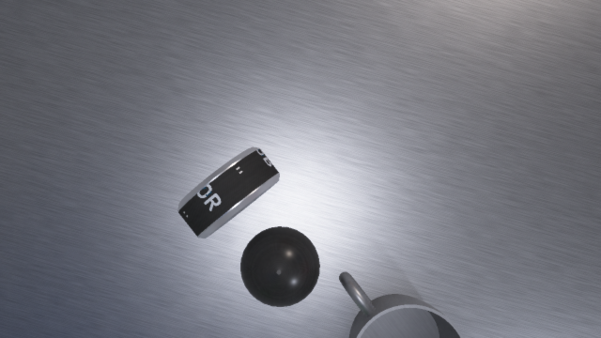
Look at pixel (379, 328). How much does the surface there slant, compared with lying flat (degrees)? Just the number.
0
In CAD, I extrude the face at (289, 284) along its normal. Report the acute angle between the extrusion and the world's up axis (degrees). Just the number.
23
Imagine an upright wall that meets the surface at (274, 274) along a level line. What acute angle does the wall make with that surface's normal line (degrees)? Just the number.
7
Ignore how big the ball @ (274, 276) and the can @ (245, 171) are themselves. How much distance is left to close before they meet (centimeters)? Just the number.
2.4
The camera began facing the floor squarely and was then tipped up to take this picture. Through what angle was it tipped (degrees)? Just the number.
1
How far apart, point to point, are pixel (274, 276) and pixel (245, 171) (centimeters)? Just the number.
8.6
